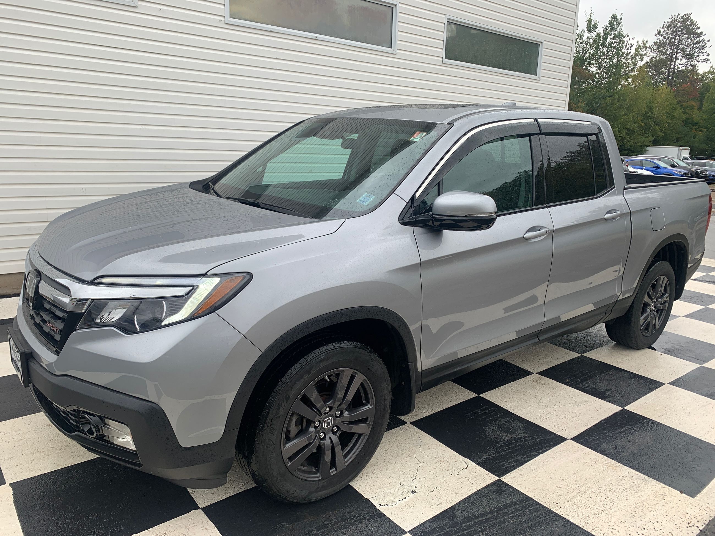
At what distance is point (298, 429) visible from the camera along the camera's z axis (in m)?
2.04

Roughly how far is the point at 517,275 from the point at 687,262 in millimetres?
2149

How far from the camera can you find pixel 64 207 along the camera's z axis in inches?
192

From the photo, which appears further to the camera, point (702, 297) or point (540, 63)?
point (540, 63)

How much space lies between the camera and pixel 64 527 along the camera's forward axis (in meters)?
1.95

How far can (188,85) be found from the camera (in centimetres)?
533

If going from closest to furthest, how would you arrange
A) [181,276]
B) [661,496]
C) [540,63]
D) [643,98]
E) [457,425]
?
[181,276] → [661,496] → [457,425] → [540,63] → [643,98]

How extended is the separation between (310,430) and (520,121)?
6.13 feet

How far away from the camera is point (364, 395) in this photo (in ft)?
7.23

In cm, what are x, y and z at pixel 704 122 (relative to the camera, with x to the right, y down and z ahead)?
(3483, -1460, 5412)

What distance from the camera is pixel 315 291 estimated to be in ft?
6.27

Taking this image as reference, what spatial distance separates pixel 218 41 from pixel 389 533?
498cm

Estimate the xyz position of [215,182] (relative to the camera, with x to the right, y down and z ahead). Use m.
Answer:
(-0.79, -0.48, 3.00)

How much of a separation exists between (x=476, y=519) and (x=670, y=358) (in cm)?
256

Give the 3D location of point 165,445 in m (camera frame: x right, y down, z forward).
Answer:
(-0.61, 0.56, 1.71)

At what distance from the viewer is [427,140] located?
2.47 metres

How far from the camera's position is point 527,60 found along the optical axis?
349 inches

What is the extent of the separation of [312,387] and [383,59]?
18.8 ft

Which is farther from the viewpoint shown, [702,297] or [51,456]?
[702,297]

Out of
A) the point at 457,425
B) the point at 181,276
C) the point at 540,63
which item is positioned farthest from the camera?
the point at 540,63

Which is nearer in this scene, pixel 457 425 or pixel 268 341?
pixel 268 341

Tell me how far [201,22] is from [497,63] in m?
4.85

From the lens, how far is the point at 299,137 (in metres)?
3.05
